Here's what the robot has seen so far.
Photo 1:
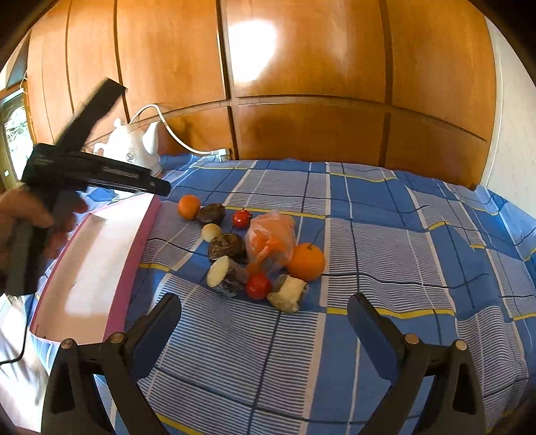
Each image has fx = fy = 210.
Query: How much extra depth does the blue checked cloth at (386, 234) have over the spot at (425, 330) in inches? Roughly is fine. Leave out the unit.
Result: 5
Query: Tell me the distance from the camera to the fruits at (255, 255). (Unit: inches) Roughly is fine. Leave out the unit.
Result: 9
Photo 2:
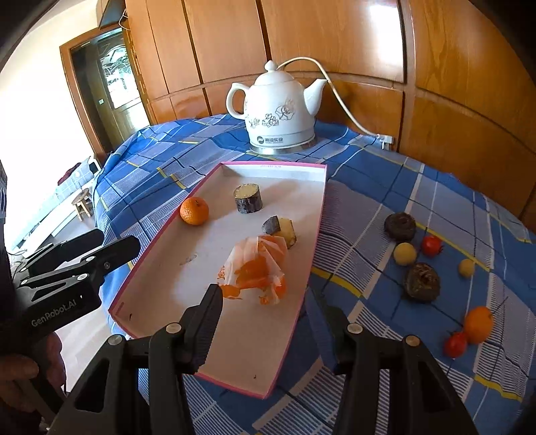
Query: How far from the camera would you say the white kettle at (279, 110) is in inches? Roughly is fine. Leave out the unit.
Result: 13
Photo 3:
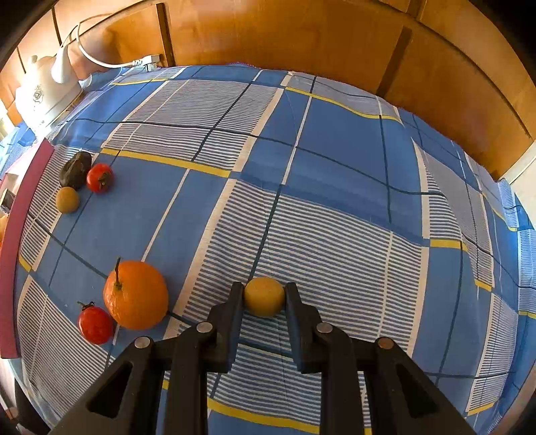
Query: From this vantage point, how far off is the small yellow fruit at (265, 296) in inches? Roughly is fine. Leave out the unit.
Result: 4
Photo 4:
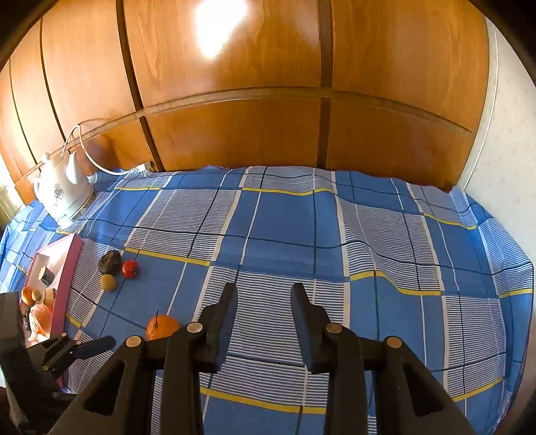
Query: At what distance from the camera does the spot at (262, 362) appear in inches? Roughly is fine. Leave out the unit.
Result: 7
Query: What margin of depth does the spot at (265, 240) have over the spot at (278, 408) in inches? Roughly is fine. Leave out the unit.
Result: 5
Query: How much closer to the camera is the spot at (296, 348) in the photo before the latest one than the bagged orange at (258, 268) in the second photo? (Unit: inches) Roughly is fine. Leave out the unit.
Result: 4
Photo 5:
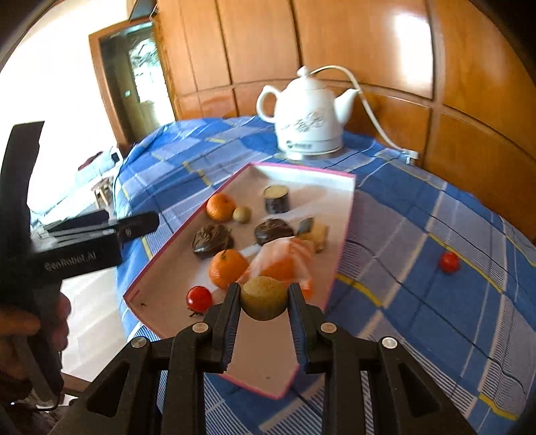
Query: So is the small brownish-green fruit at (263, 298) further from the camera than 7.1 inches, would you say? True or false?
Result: False
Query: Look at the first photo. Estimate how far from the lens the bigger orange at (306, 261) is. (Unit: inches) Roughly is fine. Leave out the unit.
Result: 8
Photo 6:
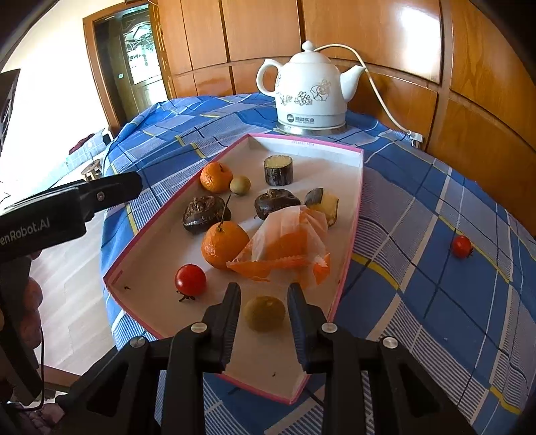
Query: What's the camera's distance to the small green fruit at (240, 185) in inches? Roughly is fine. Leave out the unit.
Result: 9
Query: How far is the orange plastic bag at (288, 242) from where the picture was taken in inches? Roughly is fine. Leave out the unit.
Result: 5
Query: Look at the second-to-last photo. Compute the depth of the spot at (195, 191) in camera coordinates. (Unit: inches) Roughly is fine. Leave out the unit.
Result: 15
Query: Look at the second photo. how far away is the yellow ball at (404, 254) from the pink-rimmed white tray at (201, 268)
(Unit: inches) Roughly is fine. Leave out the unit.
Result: 9
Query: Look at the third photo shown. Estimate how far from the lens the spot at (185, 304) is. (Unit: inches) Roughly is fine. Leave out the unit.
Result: 5
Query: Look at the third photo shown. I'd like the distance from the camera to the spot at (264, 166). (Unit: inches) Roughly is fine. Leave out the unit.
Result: 6
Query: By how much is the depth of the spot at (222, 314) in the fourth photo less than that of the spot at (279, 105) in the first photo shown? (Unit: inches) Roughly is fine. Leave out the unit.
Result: 13
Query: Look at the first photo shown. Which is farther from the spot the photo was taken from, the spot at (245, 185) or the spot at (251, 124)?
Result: spot at (251, 124)
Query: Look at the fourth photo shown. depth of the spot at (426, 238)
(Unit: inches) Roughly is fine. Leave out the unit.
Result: 10
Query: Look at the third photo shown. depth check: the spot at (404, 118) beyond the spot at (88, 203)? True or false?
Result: True
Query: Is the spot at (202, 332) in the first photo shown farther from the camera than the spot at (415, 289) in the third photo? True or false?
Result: True
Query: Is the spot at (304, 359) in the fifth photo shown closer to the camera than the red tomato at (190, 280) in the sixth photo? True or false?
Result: True
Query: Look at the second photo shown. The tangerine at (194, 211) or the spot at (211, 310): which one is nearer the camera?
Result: spot at (211, 310)
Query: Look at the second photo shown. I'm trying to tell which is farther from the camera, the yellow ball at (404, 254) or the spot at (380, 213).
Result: spot at (380, 213)
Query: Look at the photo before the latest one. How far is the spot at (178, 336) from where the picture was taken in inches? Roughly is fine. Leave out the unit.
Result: 3
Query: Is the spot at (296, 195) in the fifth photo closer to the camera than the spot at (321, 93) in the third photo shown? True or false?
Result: False
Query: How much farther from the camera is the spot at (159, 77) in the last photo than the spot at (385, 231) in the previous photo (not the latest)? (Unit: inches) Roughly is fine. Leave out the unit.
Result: 96
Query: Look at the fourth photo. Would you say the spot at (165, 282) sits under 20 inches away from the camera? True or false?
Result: True
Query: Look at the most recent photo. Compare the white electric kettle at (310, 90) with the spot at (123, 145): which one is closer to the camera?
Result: white electric kettle at (310, 90)
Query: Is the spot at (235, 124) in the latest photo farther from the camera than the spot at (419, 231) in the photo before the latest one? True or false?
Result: True
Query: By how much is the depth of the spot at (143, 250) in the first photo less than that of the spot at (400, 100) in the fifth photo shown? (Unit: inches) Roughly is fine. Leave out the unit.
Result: 2
